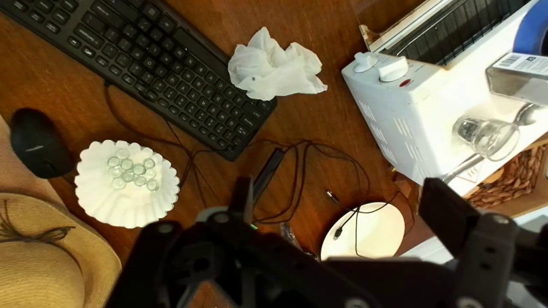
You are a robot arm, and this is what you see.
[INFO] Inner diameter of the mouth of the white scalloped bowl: 13.4 cm
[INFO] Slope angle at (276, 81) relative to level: 5°
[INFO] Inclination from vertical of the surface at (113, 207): 38°
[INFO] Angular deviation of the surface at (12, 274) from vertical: 14°
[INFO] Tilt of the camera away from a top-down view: 29°
